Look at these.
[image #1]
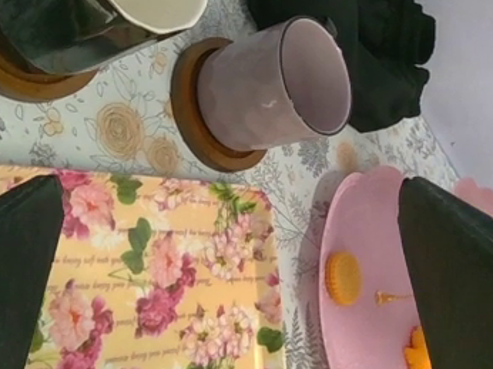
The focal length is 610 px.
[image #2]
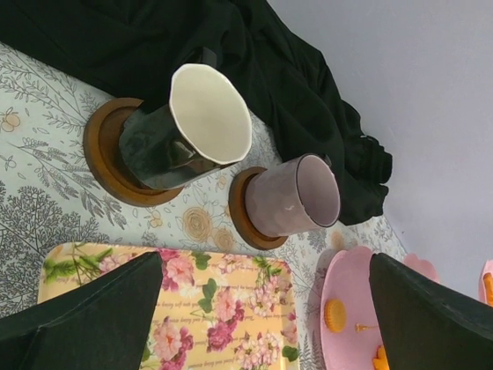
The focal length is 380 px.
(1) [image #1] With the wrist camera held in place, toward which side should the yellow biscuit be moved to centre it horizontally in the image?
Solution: left
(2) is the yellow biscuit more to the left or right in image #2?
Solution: right
